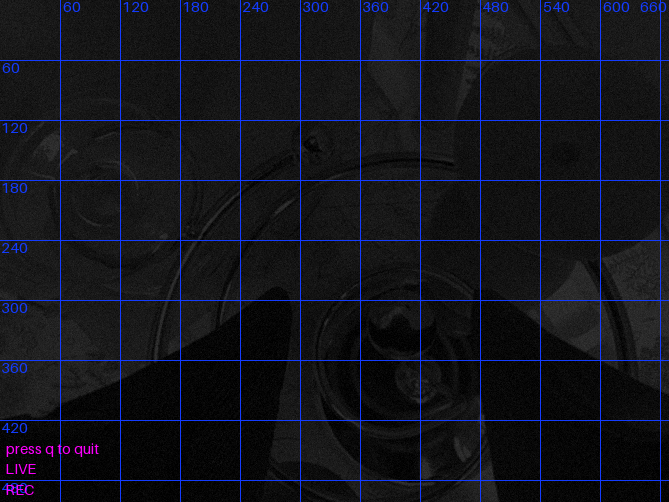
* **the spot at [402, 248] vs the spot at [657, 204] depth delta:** 9.9 inches
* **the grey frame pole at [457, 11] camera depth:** 10.4 inches
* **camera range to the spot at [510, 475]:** 4.2 inches
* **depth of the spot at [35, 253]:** 6.9 inches
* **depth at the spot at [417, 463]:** 15.4 inches
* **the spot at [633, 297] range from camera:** 15.8 inches
